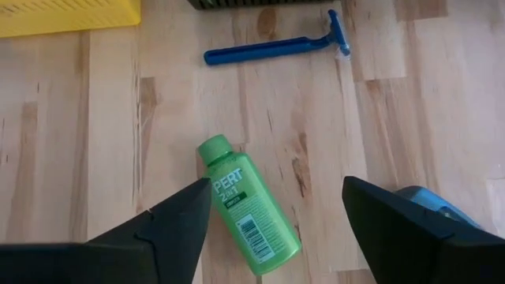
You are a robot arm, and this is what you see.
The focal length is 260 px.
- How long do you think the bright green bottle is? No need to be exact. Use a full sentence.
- The actual length of the bright green bottle is close to 4 inches.
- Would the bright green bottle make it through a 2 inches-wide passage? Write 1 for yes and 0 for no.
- 1
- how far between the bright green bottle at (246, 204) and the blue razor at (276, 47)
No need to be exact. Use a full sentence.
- As the crow flies, the bright green bottle to the blue razor is 5 inches.
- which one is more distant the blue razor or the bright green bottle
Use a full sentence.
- Depth comparison of the blue razor and the bright green bottle: the farther is the blue razor.
